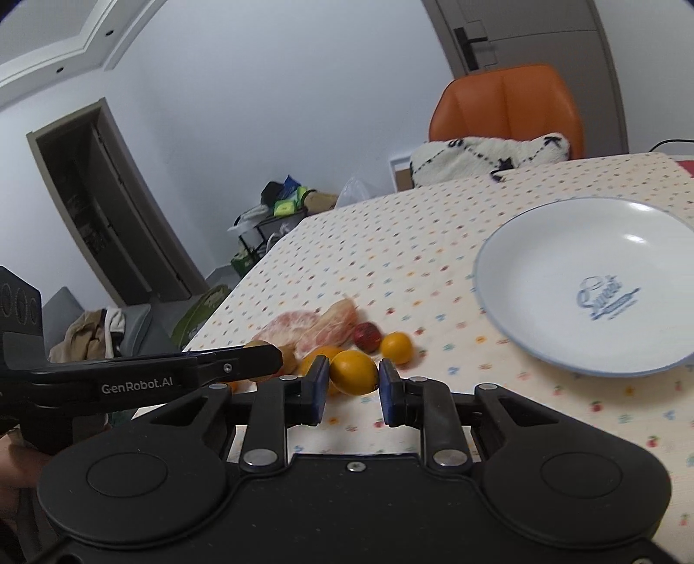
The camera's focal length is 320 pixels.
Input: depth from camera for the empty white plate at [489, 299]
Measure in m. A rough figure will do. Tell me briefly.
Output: Maybe 0.2 m.
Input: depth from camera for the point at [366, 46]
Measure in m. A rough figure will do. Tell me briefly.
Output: That's 1.4 m.
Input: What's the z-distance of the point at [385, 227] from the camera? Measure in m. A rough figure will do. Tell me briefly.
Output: Somewhere near 0.5 m.
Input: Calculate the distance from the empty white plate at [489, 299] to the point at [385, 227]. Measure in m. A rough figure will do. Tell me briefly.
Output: Best guess: 0.3 m.
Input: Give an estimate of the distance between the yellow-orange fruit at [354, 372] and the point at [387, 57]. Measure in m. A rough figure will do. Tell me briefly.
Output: About 1.7 m.
